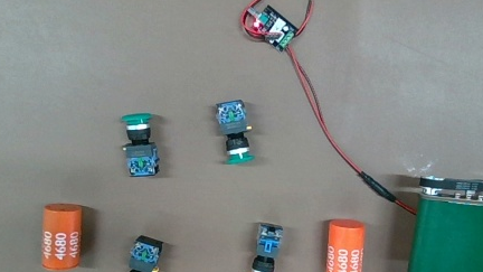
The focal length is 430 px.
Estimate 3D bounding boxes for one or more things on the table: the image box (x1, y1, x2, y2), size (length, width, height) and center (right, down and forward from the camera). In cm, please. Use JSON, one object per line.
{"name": "orange cylinder", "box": [42, 204, 82, 271], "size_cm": [8.2, 4.2, 4.2], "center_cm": [-22.9, 12.8, 56.7]}

